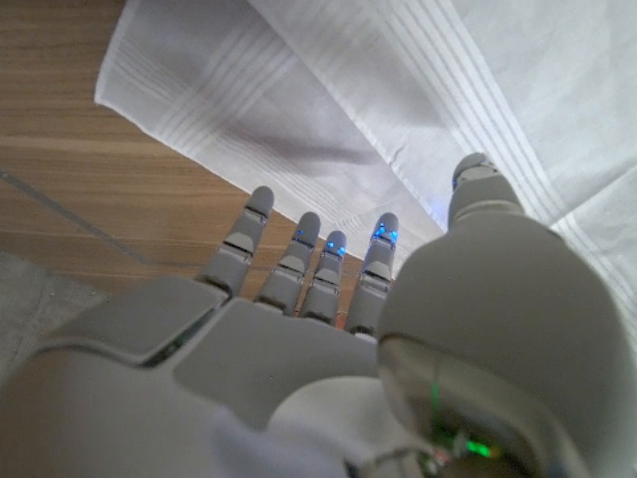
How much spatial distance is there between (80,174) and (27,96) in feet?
0.281

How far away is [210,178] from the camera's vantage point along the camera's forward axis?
266mm

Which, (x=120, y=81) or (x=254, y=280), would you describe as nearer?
(x=120, y=81)

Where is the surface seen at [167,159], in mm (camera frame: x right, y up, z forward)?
(-120, 58, 251)

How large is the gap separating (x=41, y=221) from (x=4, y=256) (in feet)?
0.689

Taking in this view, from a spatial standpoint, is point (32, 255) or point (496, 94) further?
point (32, 255)

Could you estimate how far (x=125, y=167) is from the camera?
0.268 m

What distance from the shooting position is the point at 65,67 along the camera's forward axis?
0.185 meters

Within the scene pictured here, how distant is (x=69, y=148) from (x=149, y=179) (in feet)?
0.180

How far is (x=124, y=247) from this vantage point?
17.28 inches

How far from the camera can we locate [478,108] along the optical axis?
0.138 meters

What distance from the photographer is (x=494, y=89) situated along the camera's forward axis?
0.438ft

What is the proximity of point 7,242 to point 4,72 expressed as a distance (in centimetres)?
38.4

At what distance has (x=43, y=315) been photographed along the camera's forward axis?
1.876 ft

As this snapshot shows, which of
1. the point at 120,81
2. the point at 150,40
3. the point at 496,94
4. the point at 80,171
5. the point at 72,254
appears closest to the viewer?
the point at 496,94

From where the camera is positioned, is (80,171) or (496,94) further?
(80,171)

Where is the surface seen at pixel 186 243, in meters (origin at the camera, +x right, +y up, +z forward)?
(-0.171, -0.007, 0.404)

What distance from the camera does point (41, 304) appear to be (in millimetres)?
569

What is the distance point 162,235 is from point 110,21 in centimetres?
26.4

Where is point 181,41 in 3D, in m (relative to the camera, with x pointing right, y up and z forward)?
(-0.069, 0.093, 0.161)

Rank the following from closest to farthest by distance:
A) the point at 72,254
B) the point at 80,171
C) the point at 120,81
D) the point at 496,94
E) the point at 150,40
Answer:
the point at 496,94, the point at 150,40, the point at 120,81, the point at 80,171, the point at 72,254

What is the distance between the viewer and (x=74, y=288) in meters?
0.633
